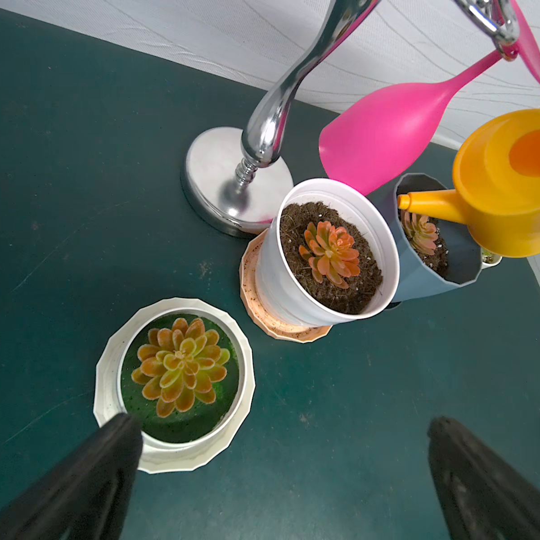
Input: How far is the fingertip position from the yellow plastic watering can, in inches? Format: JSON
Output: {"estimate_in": 10.3}
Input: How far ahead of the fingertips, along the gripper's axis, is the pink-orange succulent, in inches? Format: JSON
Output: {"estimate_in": 10.4}
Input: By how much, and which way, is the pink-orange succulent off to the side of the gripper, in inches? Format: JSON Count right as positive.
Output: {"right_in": 6.1}
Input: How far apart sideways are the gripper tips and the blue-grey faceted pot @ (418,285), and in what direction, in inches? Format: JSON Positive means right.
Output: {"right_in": 5.6}
